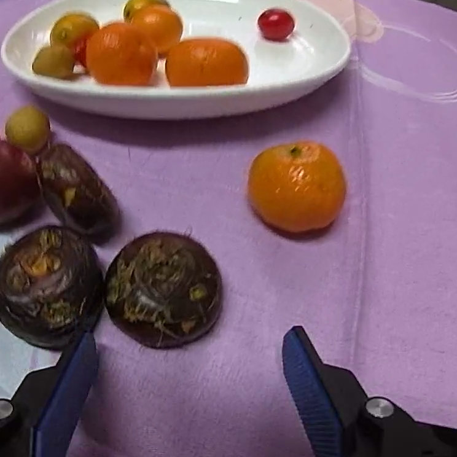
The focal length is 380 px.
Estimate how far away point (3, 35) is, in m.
0.301
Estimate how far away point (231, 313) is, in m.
0.139
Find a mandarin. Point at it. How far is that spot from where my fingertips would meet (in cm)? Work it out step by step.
Where the fingertips would meet: at (195, 343), depth ≈ 12.9 cm
Mandarin: at (296, 182), depth ≈ 14.4 cm
Ahead = object depth - fingertip depth = 14.4 - 12.9 = 1.5 cm
Right of the fingertips ≈ 4.0 cm
Down from the fingertips ≈ -5.9 cm
Distance = √(ahead² + right² + down²) = √(1.5² + 4.0² + (-5.9)²) = 7.3 cm
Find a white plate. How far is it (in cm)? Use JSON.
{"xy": [290, 83], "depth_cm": 17.3}
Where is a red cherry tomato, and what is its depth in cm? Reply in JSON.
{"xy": [276, 24], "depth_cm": 26.0}
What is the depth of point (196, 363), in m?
0.126
